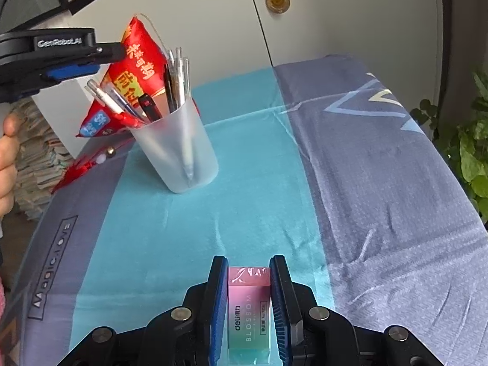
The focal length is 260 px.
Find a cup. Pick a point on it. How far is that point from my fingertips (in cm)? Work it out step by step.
Where the fingertips would meet: at (250, 267), depth ≈ 12.9 cm
Cup: at (175, 143), depth ≈ 24.4 cm
Ahead = object depth − fingertip depth = 24.4 − 12.9 = 11.5 cm
Right of the fingertips ≈ -7.1 cm
Down from the fingertips ≈ -8.7 cm
Straight-line distance = √(ahead² + right² + down²) = √(11.5² + (-7.1)² + (-8.7)²) = 16.1 cm
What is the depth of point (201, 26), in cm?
57.6
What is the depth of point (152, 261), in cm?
23.7
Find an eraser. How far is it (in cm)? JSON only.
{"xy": [249, 284], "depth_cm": 10.9}
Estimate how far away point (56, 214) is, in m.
0.34
